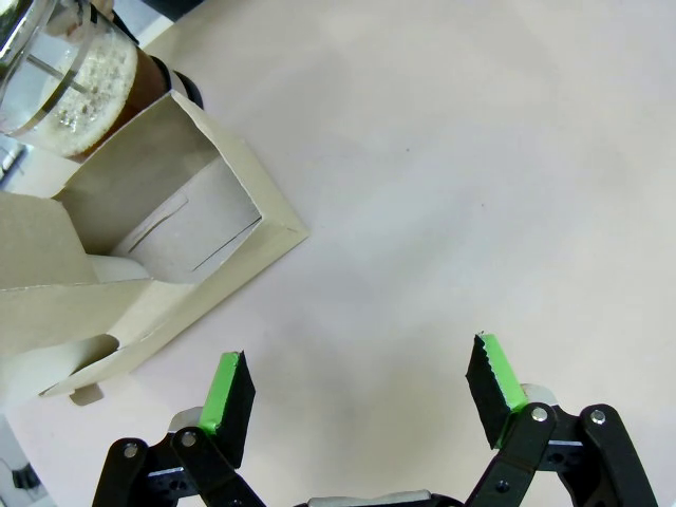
the drink at pixel (x=101, y=78) depth (inches): 6
far object point (x=144, y=157) vs the brown cardboard carrier at pixel (x=160, y=258): brown cardboard carrier at pixel (x=160, y=258)
the drink at pixel (x=101, y=78) → the brown cardboard carrier at pixel (x=160, y=258) length (inches): 5
point (x=367, y=147) distance to camera (inches): 10
point (x=200, y=343) depth estimate (inches): 10
point (x=307, y=287) distance from point (x=428, y=115) (inches): 6
lens-to-point (x=55, y=408) distance (inches): 11
distance from camera to point (x=652, y=302) (inches): 8
